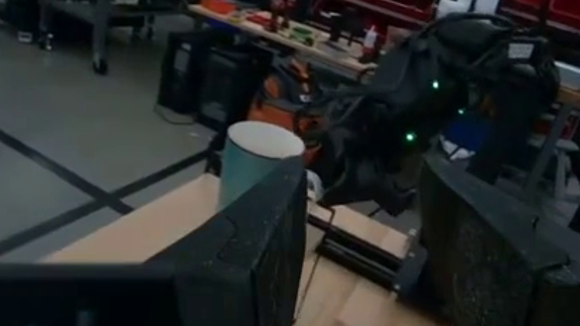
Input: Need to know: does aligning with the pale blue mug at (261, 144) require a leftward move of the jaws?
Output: Yep
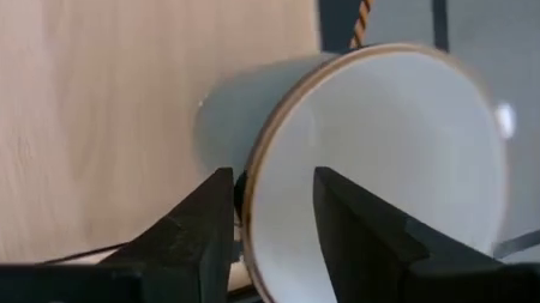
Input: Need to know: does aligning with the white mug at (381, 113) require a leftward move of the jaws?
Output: Nope
